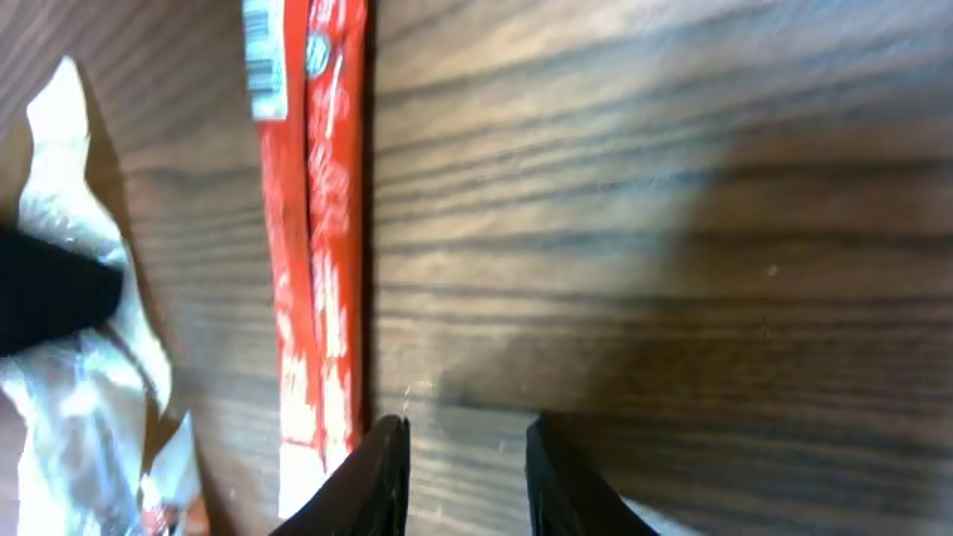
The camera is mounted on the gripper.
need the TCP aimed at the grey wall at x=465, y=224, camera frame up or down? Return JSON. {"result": null}
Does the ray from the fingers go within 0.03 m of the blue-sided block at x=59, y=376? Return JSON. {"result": null}
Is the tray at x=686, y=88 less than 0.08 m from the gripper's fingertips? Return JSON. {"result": null}
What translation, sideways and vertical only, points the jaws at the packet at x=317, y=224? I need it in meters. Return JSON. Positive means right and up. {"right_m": -0.035, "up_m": 0.035}
